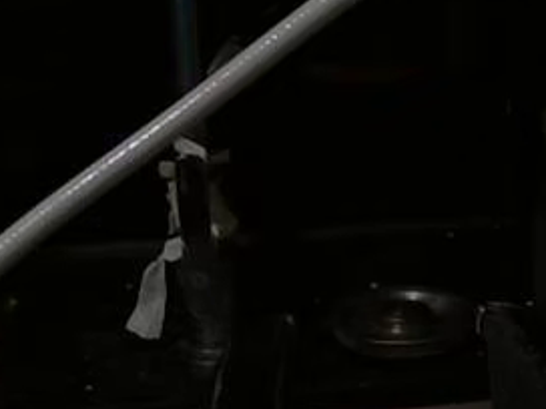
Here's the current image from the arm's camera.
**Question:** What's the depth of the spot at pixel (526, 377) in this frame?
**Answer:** 89 mm

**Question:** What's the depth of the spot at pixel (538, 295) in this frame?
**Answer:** 444 mm

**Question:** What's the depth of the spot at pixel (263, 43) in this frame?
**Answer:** 279 mm

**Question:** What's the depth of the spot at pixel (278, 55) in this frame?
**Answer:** 280 mm

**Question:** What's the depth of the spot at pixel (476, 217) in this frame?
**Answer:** 465 mm

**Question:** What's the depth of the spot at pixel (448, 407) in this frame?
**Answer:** 385 mm

